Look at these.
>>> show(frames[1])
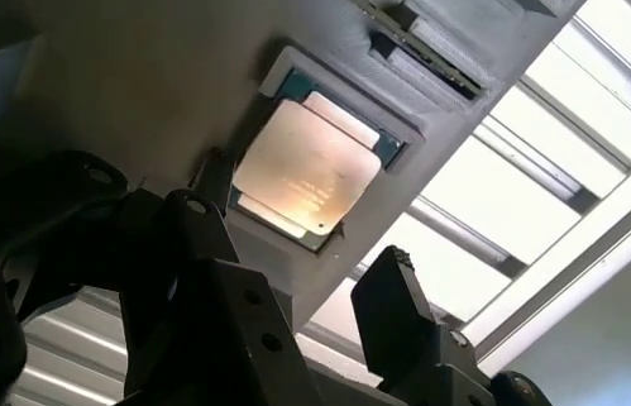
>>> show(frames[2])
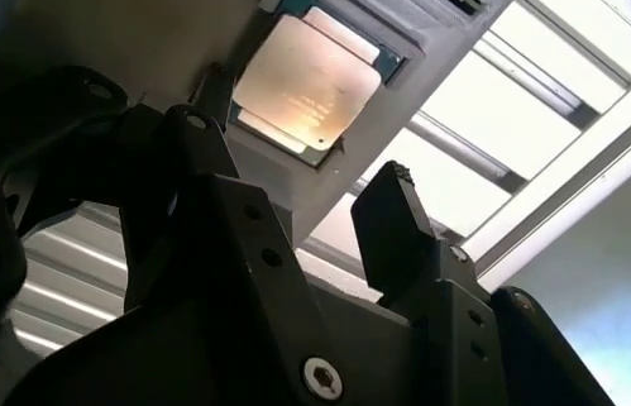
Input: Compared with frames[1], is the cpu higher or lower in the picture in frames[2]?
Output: higher
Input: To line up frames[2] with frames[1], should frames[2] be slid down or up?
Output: down
